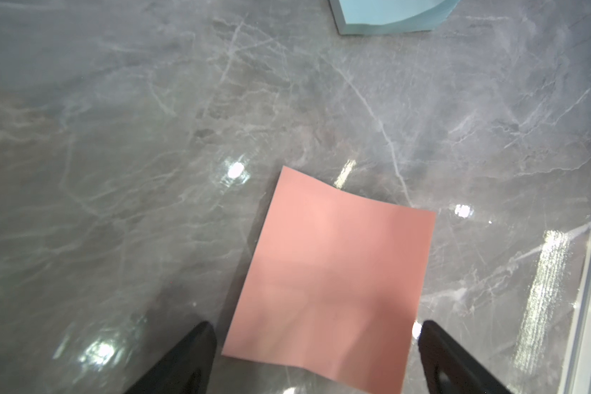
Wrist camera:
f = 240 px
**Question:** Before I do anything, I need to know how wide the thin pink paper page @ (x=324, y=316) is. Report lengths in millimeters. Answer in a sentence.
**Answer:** The thin pink paper page @ (x=324, y=316) is approximately 78 mm in width.

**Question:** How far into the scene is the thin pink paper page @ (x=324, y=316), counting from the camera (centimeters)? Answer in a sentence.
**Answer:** The depth of the thin pink paper page @ (x=324, y=316) is 11.1 cm.

